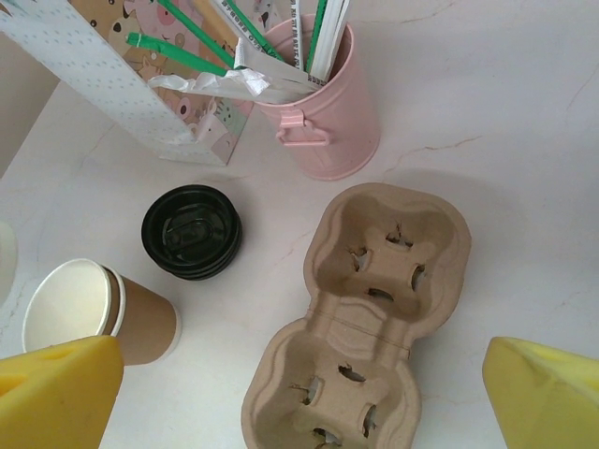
**Question:** Which way should you move, and how far in each direction, so you point directly at the pink bucket seen at <329, 130>? [m]
**Answer:** right: 0.022 m, up: 0.007 m

**Question:** How far is the black lid seen at <192, 224> from where the picture was taken? [m]
**Answer:** 0.371 m

**Question:** Distance the end effector must still advance to come level with the pink bucket seen at <329, 130>? [m]
**Answer:** 0.230 m

